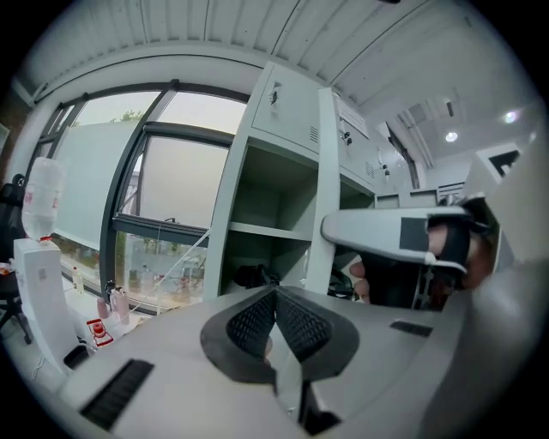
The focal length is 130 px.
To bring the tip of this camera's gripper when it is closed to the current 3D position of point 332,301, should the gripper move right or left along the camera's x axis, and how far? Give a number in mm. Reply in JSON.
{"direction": "right", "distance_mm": 33}

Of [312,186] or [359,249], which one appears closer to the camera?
[359,249]

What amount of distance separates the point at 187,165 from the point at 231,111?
2.409ft

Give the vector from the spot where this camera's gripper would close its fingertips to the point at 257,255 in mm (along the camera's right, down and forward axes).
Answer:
(-92, 136, 593)

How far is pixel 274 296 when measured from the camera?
10.0 cm

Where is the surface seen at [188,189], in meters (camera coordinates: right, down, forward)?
(-0.704, -0.260, 0.953)

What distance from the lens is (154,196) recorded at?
86.8cm

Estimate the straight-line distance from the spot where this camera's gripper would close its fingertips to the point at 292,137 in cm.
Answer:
37.0

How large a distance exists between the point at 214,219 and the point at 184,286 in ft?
3.738

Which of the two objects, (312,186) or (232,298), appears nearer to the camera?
(232,298)

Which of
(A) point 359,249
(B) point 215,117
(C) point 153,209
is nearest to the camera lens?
(A) point 359,249

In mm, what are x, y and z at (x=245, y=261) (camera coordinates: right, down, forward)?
(-147, 223, 677)

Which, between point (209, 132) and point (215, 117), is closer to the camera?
point (209, 132)

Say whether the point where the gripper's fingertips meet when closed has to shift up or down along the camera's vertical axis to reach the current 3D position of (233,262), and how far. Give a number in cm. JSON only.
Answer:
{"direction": "down", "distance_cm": 16.9}

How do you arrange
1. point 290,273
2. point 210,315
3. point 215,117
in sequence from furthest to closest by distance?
point 215,117, point 290,273, point 210,315

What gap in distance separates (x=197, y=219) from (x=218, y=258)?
2.953ft

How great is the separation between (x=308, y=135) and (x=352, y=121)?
1.171 feet

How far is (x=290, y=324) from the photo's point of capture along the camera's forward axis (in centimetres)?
8.3

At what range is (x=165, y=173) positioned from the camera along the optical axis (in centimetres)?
88.4

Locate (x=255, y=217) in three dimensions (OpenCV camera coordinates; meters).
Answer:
(-0.096, -0.020, 0.698)

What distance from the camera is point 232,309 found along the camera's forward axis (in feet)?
0.223

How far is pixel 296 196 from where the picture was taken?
1.868ft

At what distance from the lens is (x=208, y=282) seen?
236 millimetres

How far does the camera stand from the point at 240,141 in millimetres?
278

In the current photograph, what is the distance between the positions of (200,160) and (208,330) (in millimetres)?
1235

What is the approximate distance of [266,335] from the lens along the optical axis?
89mm

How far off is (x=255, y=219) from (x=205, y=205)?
1.840 feet
